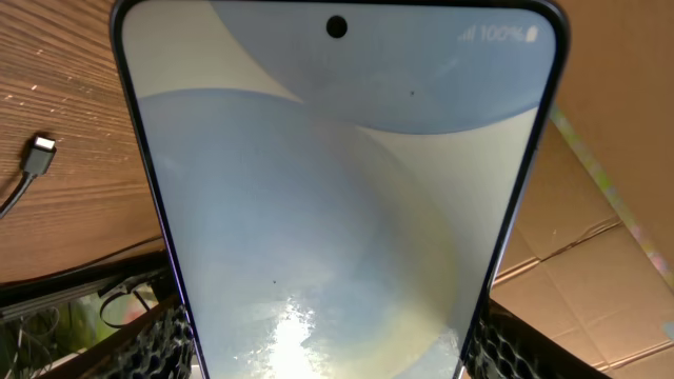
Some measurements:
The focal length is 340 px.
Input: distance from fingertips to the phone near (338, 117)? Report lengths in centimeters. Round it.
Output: Around 6 cm to the phone near (338, 117).
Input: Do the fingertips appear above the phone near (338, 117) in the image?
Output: No.
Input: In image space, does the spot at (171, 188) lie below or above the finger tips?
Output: In the picture, the spot at (171, 188) is above the finger tips.
